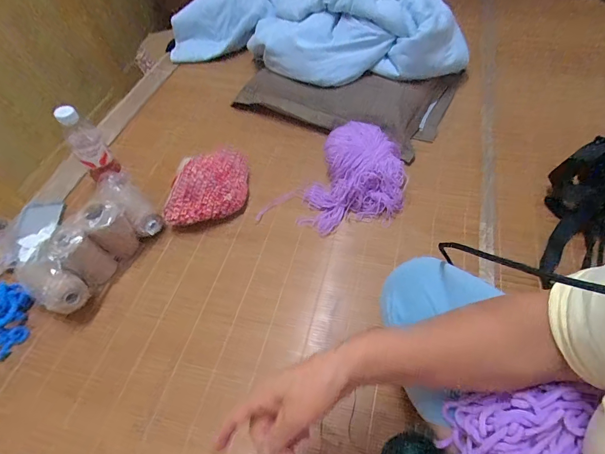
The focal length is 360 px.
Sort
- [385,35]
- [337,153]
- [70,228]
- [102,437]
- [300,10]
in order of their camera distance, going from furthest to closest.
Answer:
[300,10], [385,35], [337,153], [70,228], [102,437]

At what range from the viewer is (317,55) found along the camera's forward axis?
31.00 inches

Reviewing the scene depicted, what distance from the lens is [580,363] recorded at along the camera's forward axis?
280 millimetres

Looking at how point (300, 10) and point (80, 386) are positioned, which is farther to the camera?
point (300, 10)

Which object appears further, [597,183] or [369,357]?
[597,183]

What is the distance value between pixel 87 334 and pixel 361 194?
0.522 meters

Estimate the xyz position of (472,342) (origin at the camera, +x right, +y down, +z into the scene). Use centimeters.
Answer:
(15.9, 10.9, 31.9)

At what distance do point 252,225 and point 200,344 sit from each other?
242mm

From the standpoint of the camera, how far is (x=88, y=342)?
620 millimetres

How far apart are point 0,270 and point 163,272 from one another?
0.303 metres

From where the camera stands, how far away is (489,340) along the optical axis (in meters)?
0.317

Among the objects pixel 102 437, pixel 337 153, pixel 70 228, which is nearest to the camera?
pixel 102 437

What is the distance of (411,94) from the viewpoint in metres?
0.852

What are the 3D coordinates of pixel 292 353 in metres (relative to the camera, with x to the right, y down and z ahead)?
(-0.012, 0.195, 0.555)

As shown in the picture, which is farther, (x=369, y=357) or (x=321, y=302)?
(x=321, y=302)

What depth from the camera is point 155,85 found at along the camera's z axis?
3.127 ft

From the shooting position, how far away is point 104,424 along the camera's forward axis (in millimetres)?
541

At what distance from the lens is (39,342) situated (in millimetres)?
635

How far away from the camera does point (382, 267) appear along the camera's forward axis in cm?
63.4

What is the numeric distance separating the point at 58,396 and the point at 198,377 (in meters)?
0.210

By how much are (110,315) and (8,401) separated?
170 millimetres

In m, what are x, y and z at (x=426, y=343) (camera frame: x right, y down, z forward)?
(0.117, 0.109, 0.324)

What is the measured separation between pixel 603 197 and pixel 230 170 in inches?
28.01
